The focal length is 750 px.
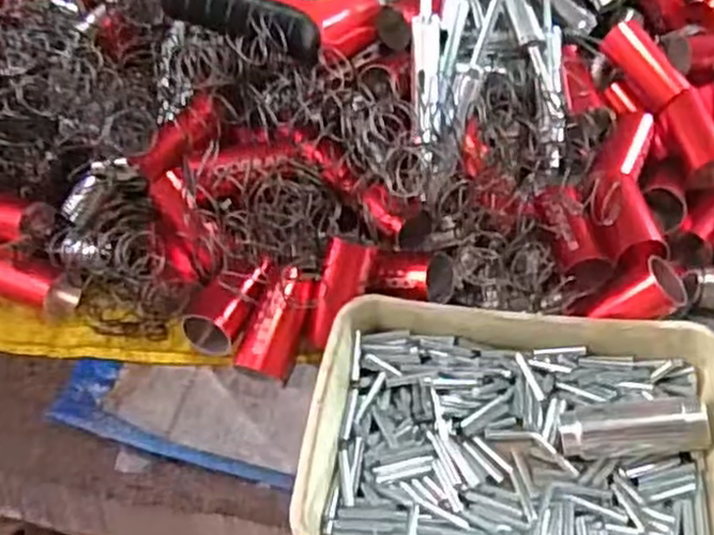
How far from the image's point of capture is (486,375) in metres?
0.41

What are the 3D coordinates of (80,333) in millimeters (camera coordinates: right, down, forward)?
(-162, 38, 457)

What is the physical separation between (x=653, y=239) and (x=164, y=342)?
28.3 centimetres

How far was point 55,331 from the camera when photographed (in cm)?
46.3

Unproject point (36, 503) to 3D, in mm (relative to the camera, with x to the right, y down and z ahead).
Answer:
(-162, 120, 401)

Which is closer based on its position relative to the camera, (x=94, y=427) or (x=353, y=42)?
(x=94, y=427)

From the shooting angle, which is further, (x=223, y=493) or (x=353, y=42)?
(x=353, y=42)

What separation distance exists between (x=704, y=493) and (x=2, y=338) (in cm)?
39.7

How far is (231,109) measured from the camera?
0.47 m

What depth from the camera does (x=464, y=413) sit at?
39.4 cm

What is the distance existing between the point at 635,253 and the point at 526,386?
0.308 feet

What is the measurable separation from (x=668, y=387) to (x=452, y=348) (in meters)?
0.12

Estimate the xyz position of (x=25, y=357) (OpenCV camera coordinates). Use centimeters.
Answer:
(-19.1, 5.2, 45.3)

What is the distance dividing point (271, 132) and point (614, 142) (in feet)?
0.71

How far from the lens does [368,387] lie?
40.0 centimetres

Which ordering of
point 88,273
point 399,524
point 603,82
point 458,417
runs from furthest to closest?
point 603,82 → point 88,273 → point 458,417 → point 399,524

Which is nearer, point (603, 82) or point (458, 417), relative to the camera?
point (458, 417)

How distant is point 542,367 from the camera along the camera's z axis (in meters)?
0.40

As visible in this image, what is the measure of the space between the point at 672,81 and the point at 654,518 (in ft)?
0.90

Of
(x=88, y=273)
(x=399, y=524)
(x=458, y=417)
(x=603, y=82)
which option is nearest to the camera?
(x=399, y=524)

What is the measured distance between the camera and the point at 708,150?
444mm

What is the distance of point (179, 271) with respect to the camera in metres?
0.46

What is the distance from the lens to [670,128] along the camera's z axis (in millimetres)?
466
